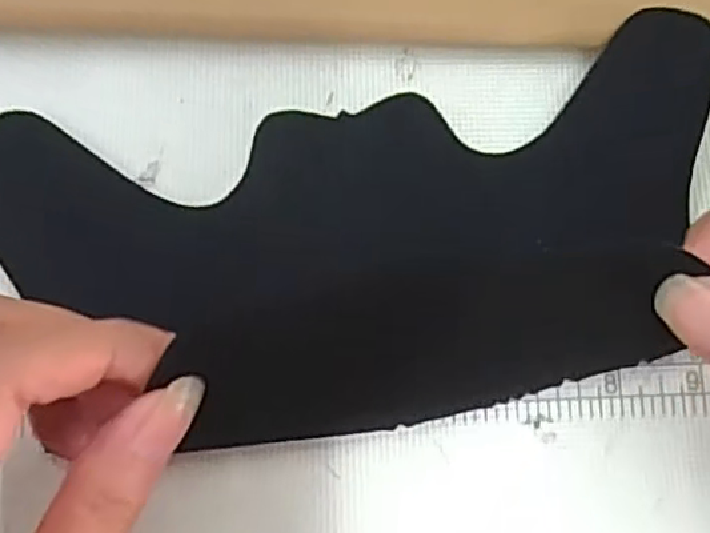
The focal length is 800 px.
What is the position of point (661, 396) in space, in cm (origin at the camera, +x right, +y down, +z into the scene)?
(9.2, 3.9, 23.8)

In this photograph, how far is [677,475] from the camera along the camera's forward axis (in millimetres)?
235

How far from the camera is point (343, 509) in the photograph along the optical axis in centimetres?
23.0

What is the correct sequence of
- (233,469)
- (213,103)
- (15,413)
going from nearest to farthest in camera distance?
(15,413) < (233,469) < (213,103)

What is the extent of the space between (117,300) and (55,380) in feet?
0.25

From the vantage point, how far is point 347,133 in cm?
24.5

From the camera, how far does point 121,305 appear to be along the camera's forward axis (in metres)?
0.23

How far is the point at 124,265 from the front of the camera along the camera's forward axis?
23.4 centimetres

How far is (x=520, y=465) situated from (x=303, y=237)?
0.302 feet

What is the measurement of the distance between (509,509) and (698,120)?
13.1 cm

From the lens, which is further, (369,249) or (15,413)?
(369,249)

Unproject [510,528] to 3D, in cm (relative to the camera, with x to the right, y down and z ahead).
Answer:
(4.5, 7.5, 23.2)

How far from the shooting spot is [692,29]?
9.52 inches

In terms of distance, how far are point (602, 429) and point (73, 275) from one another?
0.529 ft

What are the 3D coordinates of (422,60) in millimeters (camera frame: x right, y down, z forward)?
(22, -67, 257)

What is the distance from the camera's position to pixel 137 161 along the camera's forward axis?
0.801 feet

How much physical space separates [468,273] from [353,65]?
0.08 meters

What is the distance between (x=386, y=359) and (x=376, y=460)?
0.100 ft

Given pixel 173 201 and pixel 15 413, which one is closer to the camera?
pixel 15 413

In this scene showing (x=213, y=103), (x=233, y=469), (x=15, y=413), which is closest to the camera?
(x=15, y=413)

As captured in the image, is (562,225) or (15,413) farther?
(562,225)

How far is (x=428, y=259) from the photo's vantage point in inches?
9.17

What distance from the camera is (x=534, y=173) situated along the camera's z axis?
242 mm
